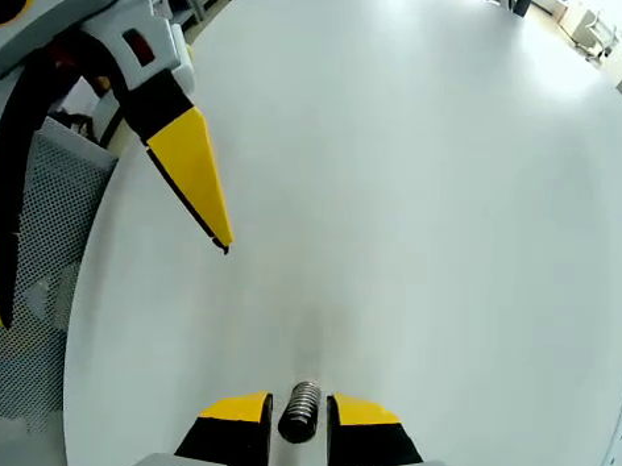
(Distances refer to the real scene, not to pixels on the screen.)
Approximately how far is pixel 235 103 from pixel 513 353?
284 millimetres

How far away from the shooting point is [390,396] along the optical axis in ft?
0.461

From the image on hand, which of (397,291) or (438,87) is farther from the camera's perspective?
(438,87)

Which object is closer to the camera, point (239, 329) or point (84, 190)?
point (239, 329)

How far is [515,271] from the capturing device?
0.160m

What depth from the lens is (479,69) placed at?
223mm

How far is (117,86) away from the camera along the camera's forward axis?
0.074 meters

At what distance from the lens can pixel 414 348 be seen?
5.86 inches

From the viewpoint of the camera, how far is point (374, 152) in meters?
0.189

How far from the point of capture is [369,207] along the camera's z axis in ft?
0.579

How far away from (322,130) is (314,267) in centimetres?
10.1

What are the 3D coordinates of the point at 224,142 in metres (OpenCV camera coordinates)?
(-0.064, -0.070, 0.197)

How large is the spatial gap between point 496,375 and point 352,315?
0.112 meters

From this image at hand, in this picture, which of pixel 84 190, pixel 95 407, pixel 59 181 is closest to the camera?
pixel 95 407

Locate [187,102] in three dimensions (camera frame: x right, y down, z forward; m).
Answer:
(-0.040, -0.045, 0.080)

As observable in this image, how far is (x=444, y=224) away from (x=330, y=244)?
7.9 cm

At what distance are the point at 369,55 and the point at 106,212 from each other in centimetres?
27.3

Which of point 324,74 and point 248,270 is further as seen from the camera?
point 324,74

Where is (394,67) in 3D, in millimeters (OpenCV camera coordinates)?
(79, -154, 218)

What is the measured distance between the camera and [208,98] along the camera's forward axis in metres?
0.214

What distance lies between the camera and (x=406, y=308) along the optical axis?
15.6 centimetres

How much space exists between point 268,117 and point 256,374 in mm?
182

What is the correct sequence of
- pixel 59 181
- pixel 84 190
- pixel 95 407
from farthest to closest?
pixel 84 190 → pixel 59 181 → pixel 95 407
